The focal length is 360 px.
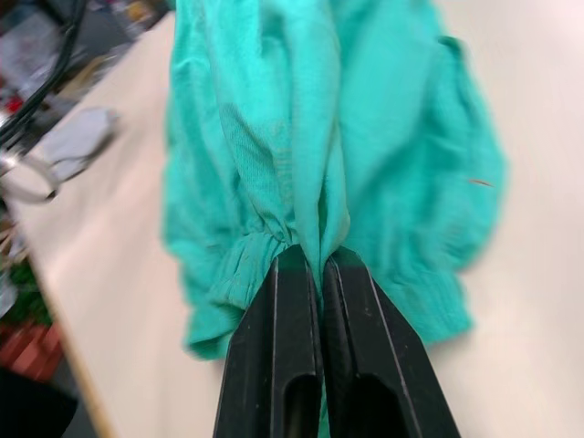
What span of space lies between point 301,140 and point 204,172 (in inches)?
2.90

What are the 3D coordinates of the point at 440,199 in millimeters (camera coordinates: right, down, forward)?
(57, -6, 136)

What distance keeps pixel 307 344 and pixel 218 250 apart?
0.090 meters

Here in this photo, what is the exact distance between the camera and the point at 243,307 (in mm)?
110

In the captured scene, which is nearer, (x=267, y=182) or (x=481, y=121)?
(x=267, y=182)

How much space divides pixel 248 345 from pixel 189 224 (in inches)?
4.20

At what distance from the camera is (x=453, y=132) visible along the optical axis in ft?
0.489

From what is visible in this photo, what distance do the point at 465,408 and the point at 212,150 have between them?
13.5 cm

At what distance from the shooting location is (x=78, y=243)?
0.349m

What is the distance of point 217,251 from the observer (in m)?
0.144

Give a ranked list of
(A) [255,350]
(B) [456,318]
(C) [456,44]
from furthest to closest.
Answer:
(C) [456,44], (B) [456,318], (A) [255,350]

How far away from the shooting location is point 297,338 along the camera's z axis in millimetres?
60

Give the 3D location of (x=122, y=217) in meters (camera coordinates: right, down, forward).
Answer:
(-0.161, 0.002, 0.337)

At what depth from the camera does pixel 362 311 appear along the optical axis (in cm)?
6.7

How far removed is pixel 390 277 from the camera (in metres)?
0.120

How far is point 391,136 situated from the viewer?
13.4 centimetres

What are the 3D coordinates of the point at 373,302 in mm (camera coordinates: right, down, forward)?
(16, 17, 69)

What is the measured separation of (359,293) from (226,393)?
0.100 feet

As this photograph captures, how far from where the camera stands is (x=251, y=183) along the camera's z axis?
0.384ft

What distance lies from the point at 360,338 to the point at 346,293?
0.035 ft

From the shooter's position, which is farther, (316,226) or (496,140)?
(496,140)

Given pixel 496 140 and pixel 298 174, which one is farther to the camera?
pixel 496 140

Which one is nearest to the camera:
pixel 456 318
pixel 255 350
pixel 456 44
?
pixel 255 350
